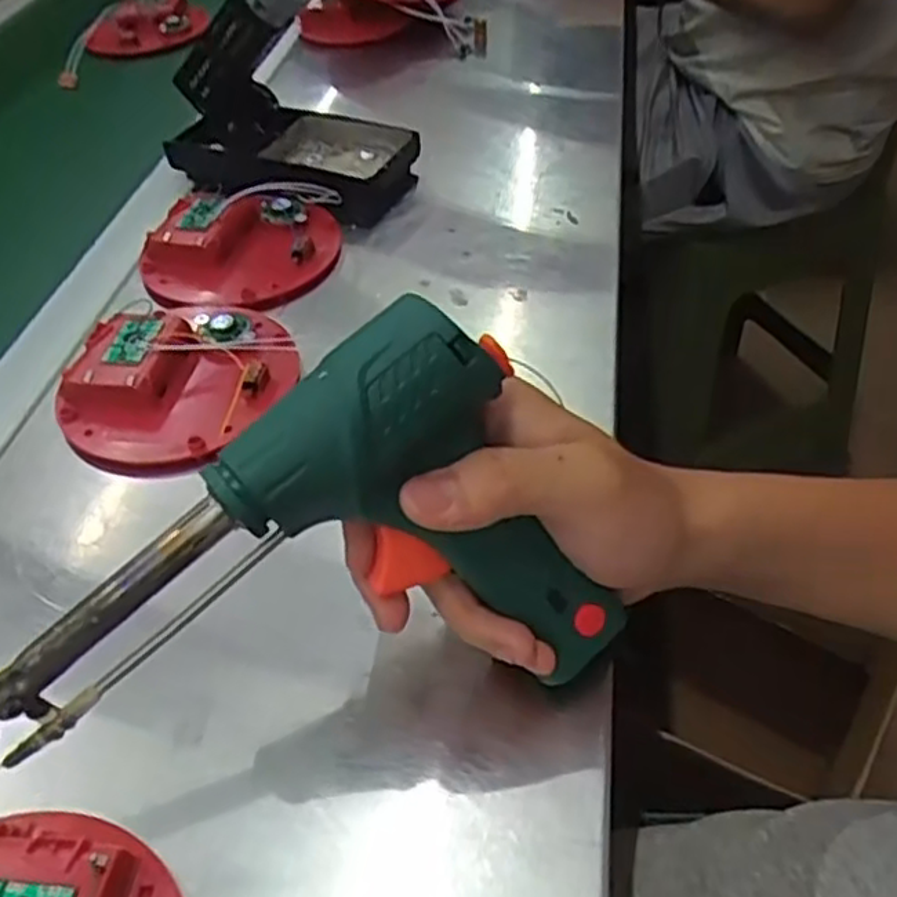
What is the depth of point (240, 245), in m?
0.515
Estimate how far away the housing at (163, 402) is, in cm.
44.5
